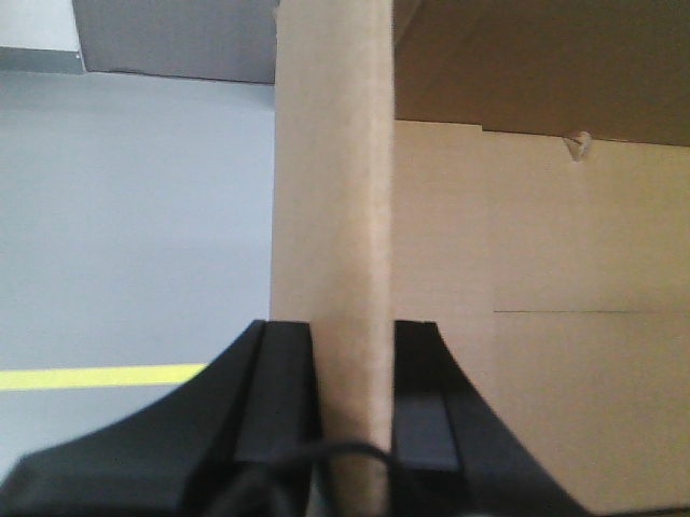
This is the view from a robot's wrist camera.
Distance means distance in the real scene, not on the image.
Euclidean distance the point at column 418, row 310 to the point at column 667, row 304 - 18.0 centimeters
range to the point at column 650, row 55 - 27.5 centimeters
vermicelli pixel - not in the image
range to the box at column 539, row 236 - 35.3 centimeters
